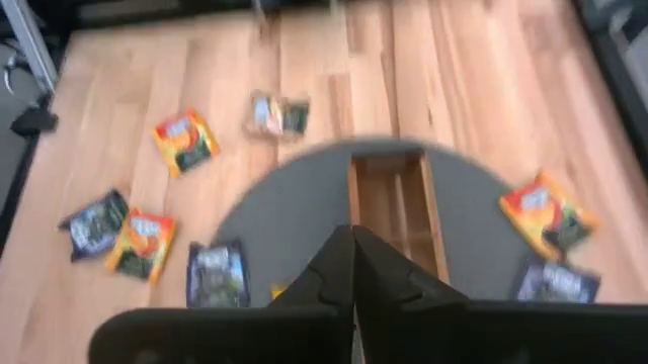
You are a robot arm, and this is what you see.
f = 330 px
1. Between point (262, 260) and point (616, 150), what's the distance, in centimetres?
Straight line: 39.9 centimetres.
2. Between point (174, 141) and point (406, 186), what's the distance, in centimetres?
Straight line: 28.7 centimetres.
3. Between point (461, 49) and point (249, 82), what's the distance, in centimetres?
Straight line: 28.0 centimetres.
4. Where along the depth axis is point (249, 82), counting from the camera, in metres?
Estimated at 0.439 metres.
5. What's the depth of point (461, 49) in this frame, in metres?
Looks like 0.421 metres.
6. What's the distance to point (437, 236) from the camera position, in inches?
I'd estimate 11.4 inches.
